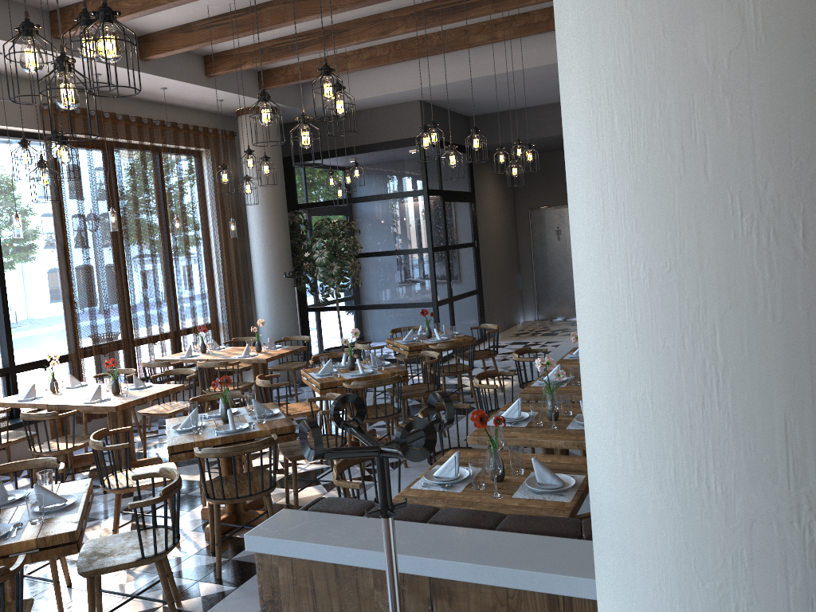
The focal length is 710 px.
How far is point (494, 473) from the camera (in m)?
3.23
